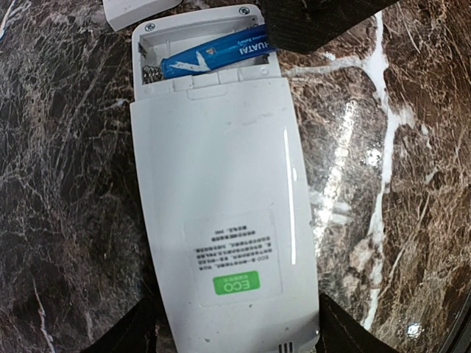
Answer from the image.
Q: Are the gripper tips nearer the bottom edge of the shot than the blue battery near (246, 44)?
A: yes
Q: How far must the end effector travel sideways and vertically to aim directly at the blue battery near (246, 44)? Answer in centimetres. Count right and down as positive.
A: (+0.3, -9.6)
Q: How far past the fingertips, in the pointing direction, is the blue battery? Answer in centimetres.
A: 2.4
